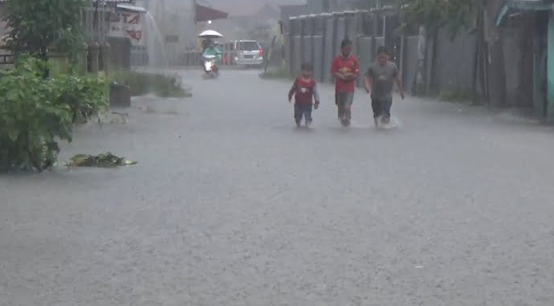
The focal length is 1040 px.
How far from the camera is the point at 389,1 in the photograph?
4.25 meters

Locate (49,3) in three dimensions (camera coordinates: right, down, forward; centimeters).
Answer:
(-394, -259, 1798)

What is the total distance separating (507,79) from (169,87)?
8.92 m

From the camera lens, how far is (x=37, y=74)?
11.8m

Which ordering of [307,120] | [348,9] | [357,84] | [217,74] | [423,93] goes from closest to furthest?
1. [348,9]
2. [307,120]
3. [423,93]
4. [357,84]
5. [217,74]

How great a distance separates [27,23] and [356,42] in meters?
19.0

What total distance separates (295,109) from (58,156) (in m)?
6.02

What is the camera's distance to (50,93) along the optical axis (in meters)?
11.3

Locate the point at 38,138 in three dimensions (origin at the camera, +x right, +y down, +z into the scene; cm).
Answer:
(-253, -15, 1102)

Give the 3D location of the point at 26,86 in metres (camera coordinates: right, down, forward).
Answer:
(-2.71, -0.72, 11.26)

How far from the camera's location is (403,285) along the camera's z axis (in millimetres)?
6547

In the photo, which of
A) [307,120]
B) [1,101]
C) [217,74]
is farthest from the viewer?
[217,74]

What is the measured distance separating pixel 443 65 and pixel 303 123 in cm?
958

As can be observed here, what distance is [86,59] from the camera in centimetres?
1981

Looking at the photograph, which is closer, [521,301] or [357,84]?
[521,301]

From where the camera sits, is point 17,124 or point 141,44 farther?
point 141,44

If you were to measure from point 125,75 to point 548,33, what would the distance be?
11324mm

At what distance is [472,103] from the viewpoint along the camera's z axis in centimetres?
2400

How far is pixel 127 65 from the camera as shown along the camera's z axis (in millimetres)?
31825

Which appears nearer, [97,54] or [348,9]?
[348,9]

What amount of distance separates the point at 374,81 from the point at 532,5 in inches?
119

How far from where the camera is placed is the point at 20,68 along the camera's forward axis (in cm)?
1168

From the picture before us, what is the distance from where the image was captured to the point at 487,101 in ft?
77.3
